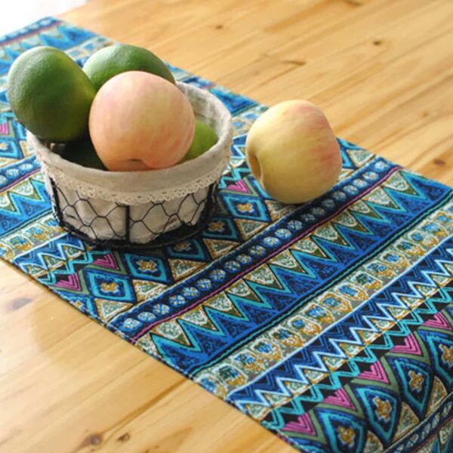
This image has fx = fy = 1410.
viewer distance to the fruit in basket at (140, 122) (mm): 1121
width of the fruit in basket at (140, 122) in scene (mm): 84
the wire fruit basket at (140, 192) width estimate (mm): 153
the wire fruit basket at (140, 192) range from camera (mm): 1158
